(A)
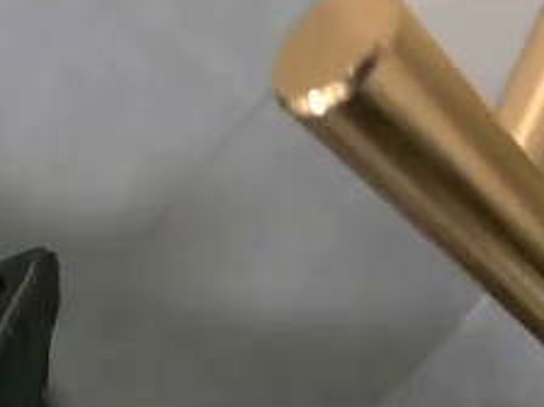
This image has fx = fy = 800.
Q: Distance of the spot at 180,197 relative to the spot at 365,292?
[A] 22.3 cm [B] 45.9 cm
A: [A]
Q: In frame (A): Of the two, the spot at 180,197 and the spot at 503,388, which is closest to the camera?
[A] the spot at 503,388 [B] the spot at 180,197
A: [B]
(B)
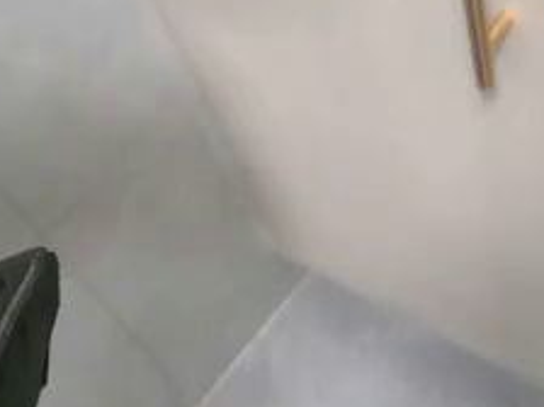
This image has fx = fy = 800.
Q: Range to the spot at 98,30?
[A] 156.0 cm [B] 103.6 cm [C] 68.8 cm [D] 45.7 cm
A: [C]
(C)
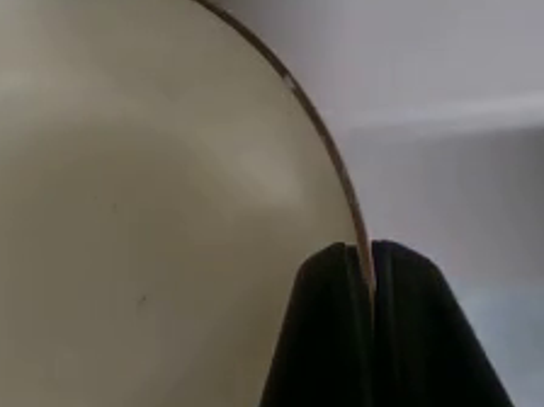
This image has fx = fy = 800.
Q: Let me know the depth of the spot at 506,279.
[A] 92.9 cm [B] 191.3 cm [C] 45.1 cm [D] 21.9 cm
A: [C]
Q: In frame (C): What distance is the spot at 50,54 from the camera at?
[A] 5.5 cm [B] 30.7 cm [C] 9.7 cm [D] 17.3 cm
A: [D]
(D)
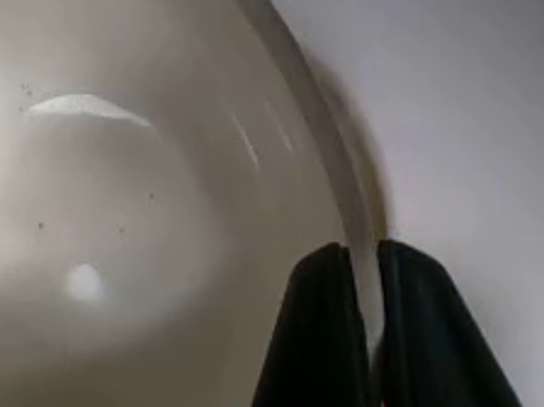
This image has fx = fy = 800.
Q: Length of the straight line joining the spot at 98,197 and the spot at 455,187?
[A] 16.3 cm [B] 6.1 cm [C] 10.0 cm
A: [C]
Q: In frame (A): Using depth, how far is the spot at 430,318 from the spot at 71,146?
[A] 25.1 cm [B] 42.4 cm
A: [B]
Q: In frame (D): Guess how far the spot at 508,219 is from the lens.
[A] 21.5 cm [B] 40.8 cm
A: [A]
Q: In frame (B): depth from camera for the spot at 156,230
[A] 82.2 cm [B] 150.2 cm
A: [A]
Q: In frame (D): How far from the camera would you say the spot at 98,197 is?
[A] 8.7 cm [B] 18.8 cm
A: [B]
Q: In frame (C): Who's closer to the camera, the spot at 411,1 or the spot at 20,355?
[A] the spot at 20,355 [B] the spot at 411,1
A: [A]
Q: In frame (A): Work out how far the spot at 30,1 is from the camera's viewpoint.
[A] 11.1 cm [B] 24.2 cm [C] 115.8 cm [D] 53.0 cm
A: [D]
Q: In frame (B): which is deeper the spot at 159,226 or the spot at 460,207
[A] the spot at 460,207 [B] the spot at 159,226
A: [B]
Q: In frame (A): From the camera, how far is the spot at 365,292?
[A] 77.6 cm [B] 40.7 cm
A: [A]
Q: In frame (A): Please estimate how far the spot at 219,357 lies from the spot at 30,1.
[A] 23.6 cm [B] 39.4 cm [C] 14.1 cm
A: [B]
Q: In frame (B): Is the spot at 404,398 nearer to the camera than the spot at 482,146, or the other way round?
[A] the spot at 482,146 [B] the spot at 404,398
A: [A]
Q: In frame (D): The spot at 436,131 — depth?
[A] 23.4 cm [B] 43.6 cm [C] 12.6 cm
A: [A]
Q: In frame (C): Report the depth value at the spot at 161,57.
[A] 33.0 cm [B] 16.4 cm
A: [B]
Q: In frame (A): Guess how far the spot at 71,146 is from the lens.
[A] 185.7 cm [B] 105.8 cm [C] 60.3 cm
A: [C]
